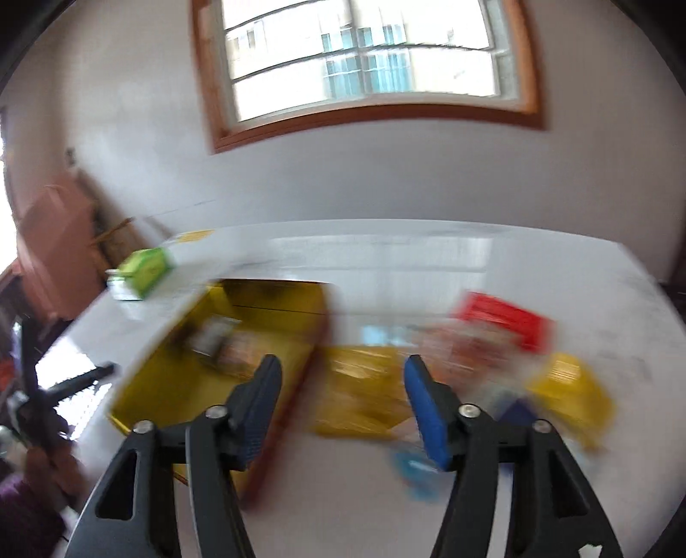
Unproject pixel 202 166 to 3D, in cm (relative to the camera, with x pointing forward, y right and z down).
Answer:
(112.7, -72.7, -65.3)

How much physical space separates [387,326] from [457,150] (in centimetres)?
92.0

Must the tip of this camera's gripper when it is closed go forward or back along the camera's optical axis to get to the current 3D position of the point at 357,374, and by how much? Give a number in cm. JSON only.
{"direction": "forward", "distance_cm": 9.3}

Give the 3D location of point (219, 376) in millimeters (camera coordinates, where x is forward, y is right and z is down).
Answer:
(258, -134, 93)

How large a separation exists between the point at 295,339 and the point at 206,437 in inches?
9.16

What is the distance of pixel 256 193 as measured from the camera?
1.17m

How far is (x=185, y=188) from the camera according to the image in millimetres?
1222

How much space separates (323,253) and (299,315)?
0.17m

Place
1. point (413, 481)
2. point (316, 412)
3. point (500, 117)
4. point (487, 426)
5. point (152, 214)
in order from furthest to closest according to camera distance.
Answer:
point (152, 214), point (500, 117), point (316, 412), point (413, 481), point (487, 426)

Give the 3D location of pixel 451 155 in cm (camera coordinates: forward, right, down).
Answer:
(88.3, 43.5, -53.9)

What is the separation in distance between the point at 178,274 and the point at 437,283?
500 mm

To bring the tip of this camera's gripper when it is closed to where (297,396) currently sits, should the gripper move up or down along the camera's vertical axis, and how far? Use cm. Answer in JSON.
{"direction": "down", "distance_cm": 5.4}

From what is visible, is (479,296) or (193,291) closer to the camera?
(479,296)

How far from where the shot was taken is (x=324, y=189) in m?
1.09

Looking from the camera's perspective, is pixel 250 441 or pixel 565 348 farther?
pixel 565 348

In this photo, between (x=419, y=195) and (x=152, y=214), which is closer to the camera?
(x=419, y=195)

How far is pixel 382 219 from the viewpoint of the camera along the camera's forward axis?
1.797 ft

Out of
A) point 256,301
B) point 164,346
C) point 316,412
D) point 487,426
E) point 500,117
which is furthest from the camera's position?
point 500,117

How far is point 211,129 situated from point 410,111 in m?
0.92

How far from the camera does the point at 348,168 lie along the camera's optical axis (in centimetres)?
101.5

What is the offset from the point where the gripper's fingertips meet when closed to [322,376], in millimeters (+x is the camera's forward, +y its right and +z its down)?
(116, -20, 45)

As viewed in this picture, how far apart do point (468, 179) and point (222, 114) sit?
1.20m

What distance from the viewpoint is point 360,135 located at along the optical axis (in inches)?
36.38

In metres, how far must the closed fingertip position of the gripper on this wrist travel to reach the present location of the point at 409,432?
0.11

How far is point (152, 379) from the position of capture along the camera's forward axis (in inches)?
9.04

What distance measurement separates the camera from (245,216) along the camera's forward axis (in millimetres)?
1251

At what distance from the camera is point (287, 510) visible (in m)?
0.14
